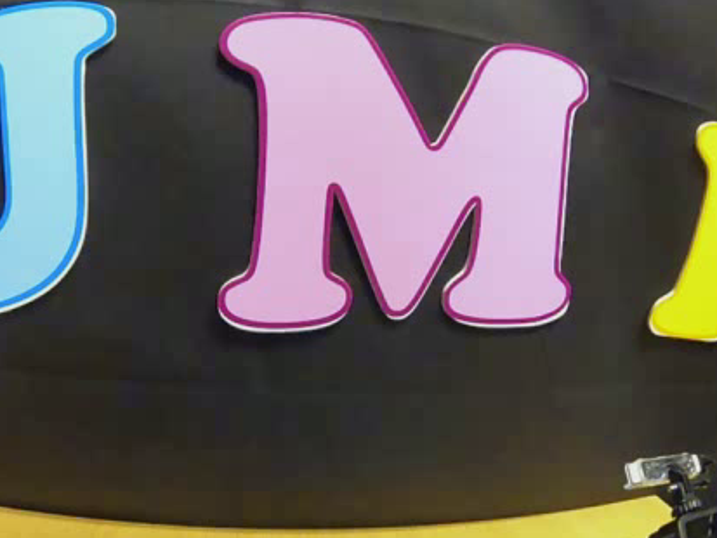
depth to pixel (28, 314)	17.1 inches
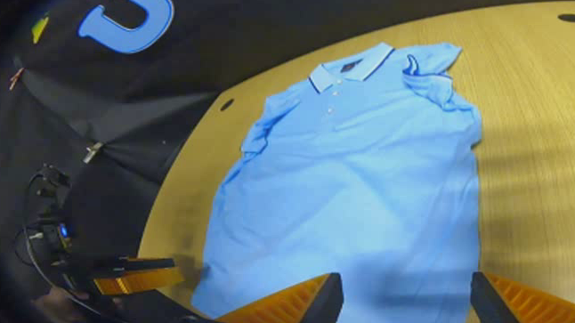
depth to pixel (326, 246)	11.9 inches
